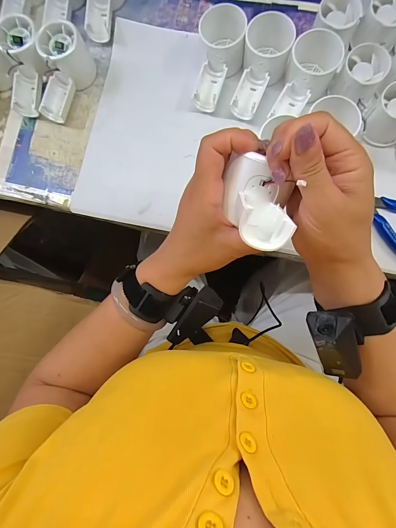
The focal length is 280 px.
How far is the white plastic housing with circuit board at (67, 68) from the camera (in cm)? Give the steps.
Edges: (59, 19), (65, 121)
Real span ≈ 14.1 cm
Span in the image = √((65 − 59)² + (121 − 19)²) = 102 px
Distance from the camera = focal length × real span / span in the image = 280 × 14.1 / 102 = 38.7 cm
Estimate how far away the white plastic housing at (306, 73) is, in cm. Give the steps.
Edges: (327, 29), (295, 116)
Real span ≈ 11.9 cm
Span in the image = √((327 − 295)² + (116 − 29)²) = 93 px
Distance from the camera = focal length × real span / span in the image = 280 × 11.9 / 93 = 35.8 cm
